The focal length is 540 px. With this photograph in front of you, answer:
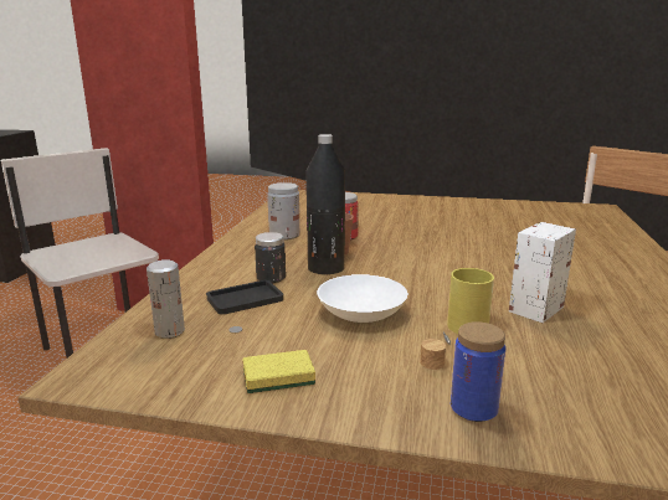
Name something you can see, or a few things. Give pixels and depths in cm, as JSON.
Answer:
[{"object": "mug", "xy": [469, 297], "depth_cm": 94.9}, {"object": "box", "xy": [541, 271], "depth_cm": 99.6}, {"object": "jar", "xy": [283, 210], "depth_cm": 144.4}]

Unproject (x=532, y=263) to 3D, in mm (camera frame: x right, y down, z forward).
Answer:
(366, 25, 1006)

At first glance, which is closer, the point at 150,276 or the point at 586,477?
the point at 586,477

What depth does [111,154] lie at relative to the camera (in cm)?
247.3

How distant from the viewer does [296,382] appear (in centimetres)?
82.0

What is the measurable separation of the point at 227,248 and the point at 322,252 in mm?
313

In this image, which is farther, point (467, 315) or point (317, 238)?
point (317, 238)

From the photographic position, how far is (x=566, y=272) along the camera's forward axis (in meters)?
1.048

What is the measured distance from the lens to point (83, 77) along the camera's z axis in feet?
7.789

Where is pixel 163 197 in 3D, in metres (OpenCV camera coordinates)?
(-0.791, -0.241, 2.492)

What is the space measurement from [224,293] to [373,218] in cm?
66.3

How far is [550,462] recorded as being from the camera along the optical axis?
0.673 meters

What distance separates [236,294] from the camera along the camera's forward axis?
3.721ft

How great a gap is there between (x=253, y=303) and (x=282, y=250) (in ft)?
0.512

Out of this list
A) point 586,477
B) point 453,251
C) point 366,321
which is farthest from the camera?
point 453,251

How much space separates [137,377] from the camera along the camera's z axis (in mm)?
846

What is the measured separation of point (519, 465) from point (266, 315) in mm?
542

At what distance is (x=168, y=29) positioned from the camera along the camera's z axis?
2.226 meters
